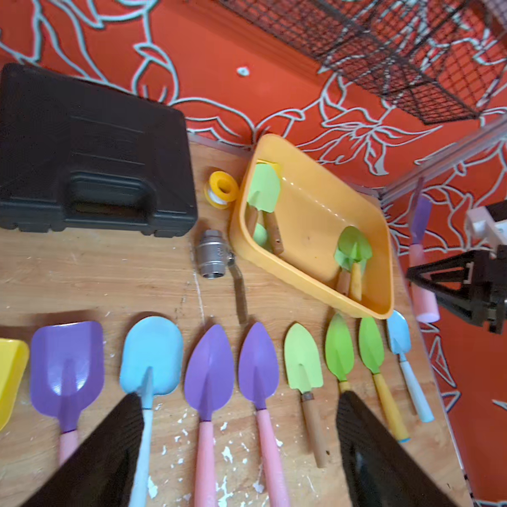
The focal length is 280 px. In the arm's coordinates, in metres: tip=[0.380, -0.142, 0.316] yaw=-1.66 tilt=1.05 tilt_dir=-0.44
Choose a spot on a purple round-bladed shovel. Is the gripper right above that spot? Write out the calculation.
Purple round-bladed shovel: pixel (211, 370)
Spot straight below the gripper: (104, 406)
Error right in the picture ≈ 0.129 m
Error up in the picture ≈ 0.040 m
Picture right, in the arm's axes = (cos(yaw), sin(yaw)) = (cos(-1.66), sin(-1.66)) = (-0.089, -0.996)
Picture up, in the arm's axes = (-sin(yaw), cos(yaw)) = (0.996, -0.089)
Move = error right × picture right + error up × picture up = 0.129 × (-0.089, -0.996) + 0.040 × (0.996, -0.089) = (0.028, -0.132) m
New position = tip + move = (0.380, -0.142) + (0.028, -0.132) = (0.408, -0.274) m
Length of the move = √(0.028² + (-0.132)²) = 0.135 m
Lined up (within 0.02 m)? 0.135 ≥ 0.02, so no
